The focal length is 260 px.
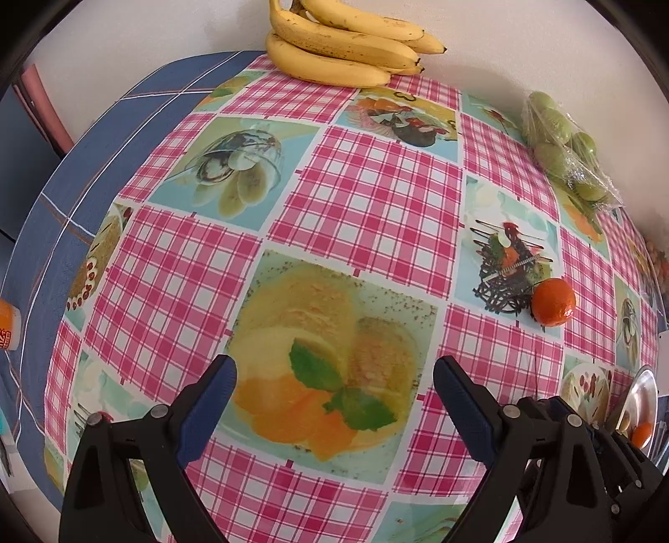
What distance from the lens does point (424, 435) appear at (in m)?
0.13

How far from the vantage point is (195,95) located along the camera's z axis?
22.6cm

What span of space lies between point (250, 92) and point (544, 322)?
36.0cm

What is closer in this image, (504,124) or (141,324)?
(141,324)

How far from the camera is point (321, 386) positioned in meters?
0.13

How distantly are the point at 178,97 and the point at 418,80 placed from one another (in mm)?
329

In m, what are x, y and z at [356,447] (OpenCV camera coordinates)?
(0.013, 0.089, 0.123)

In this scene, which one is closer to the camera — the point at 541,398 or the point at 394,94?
the point at 541,398

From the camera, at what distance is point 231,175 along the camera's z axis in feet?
0.58

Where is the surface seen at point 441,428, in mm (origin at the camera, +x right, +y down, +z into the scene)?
(65, 85, 128)

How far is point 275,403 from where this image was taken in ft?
0.42

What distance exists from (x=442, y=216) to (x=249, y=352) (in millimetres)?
160

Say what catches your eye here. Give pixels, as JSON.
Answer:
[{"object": "blue cloth", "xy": [105, 138]}, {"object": "bananas", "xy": [347, 46]}]

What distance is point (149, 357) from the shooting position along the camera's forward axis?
0.428 feet

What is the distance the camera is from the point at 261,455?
0.12 m

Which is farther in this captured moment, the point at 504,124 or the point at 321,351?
the point at 504,124

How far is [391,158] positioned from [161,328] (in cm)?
21.2

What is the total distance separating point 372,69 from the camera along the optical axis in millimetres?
204
